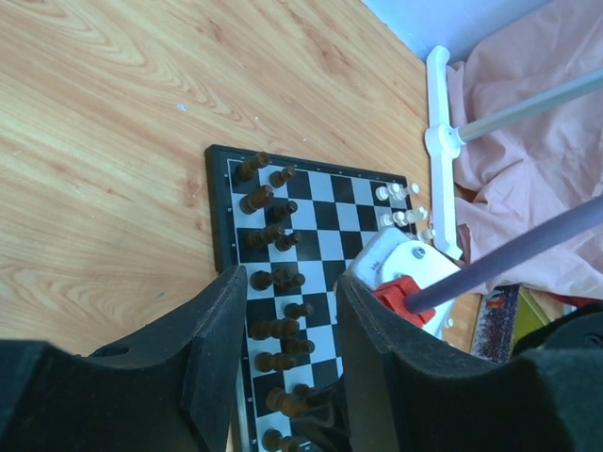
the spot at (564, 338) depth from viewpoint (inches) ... 5.2
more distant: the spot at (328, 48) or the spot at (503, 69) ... spot at (503, 69)
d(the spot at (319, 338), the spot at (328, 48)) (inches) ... 14.5
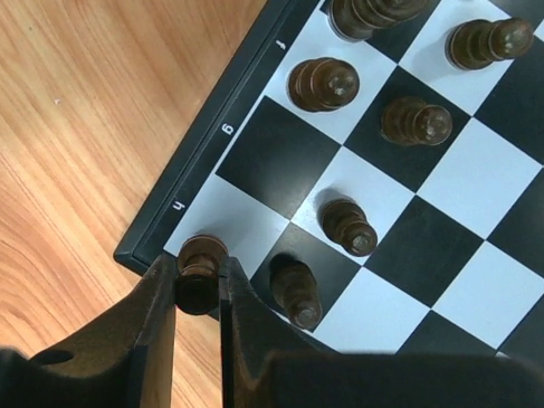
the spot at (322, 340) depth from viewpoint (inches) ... 7.2
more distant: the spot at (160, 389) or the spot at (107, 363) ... spot at (160, 389)
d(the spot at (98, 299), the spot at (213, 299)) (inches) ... 3.1
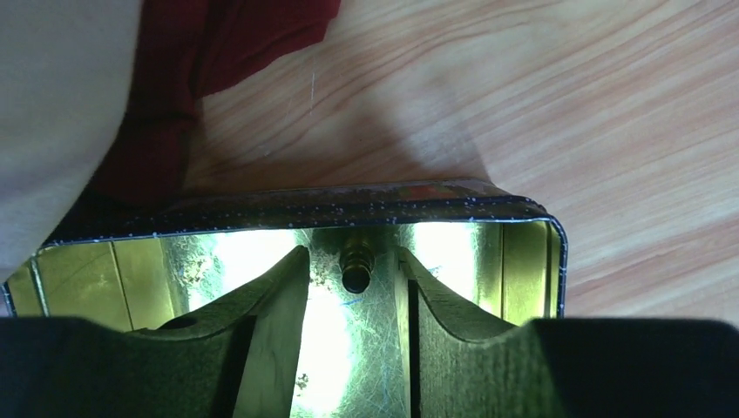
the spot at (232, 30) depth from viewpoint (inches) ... 5.4
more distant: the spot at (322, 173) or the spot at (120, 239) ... spot at (322, 173)
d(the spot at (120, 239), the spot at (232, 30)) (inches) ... 3.3
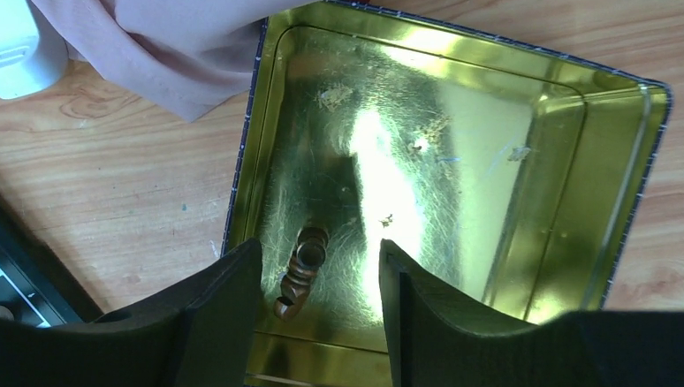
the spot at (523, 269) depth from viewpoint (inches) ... 8.7
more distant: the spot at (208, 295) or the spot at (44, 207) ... spot at (44, 207)
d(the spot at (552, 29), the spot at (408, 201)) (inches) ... 4.7
